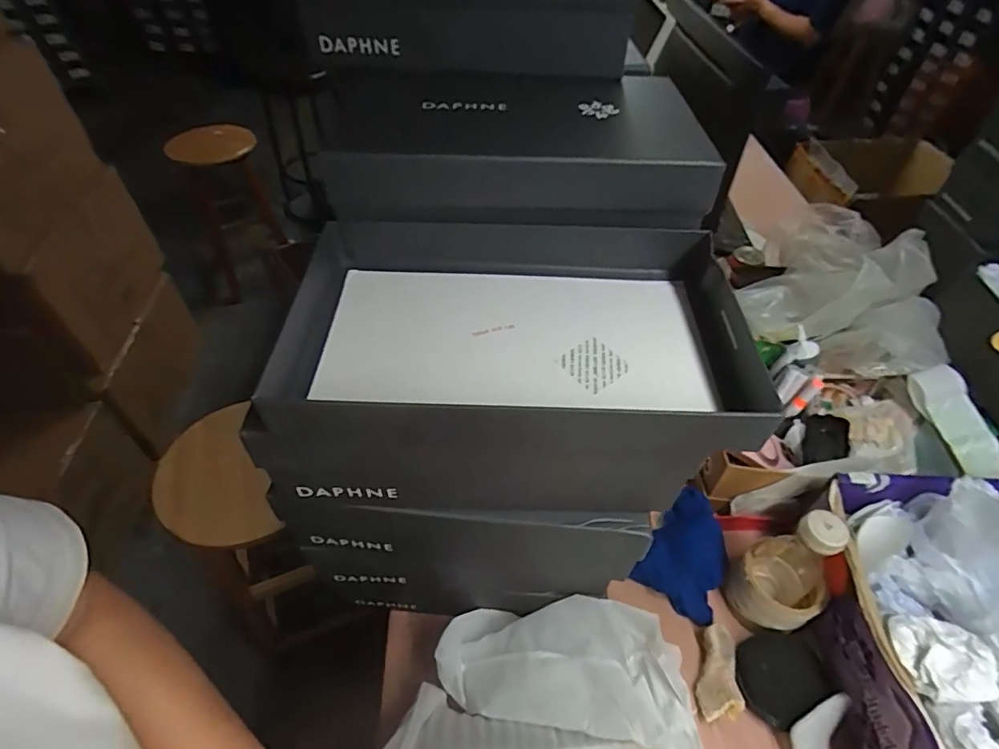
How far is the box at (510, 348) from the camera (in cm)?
41.3
